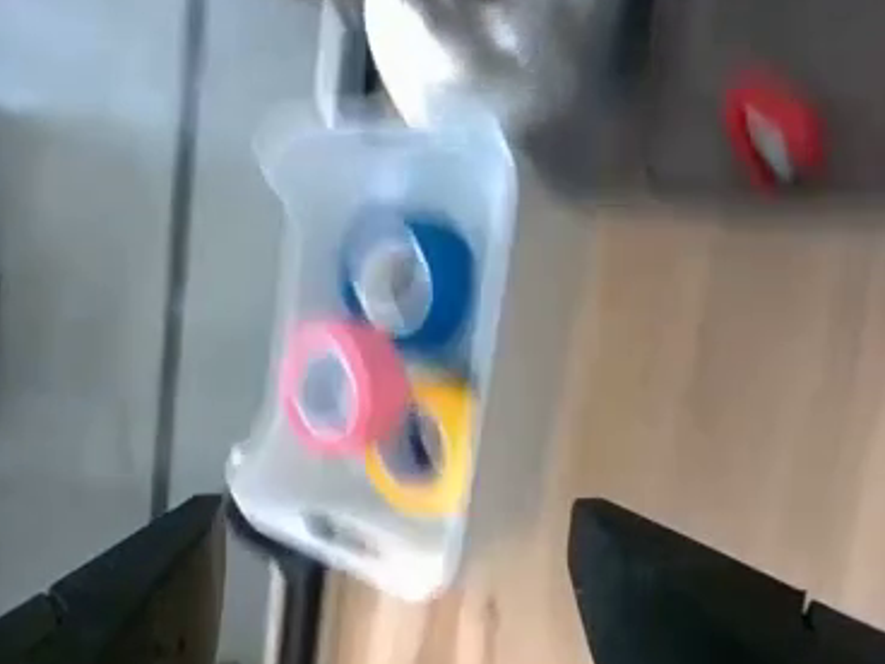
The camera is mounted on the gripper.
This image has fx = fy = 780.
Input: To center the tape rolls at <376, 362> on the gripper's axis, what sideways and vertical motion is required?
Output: Right by 0.8cm, then down by 4.1cm
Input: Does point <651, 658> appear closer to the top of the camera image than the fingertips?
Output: No
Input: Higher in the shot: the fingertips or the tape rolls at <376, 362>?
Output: The tape rolls at <376, 362>
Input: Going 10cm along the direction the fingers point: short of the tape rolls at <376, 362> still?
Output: Yes
